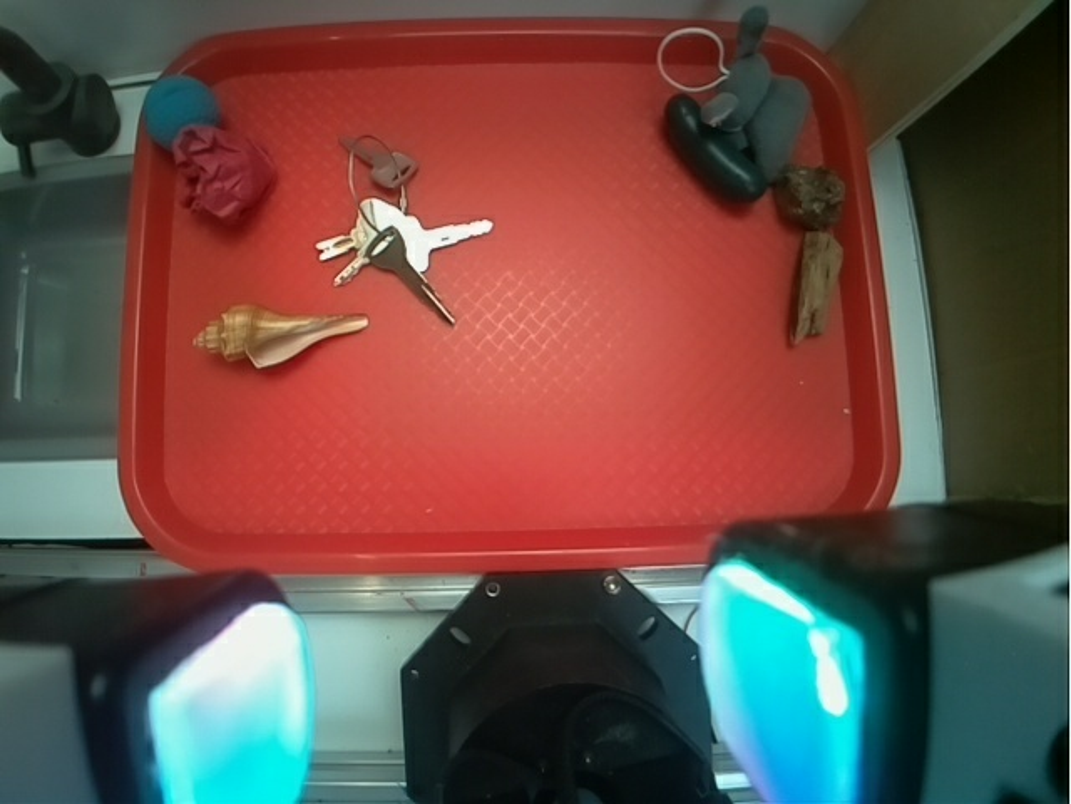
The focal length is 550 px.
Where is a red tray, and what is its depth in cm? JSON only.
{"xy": [504, 486], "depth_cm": 28.7}
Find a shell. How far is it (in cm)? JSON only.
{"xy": [275, 334], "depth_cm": 27.4}
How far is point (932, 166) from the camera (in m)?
0.30
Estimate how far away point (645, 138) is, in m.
0.31
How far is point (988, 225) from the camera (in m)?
0.27
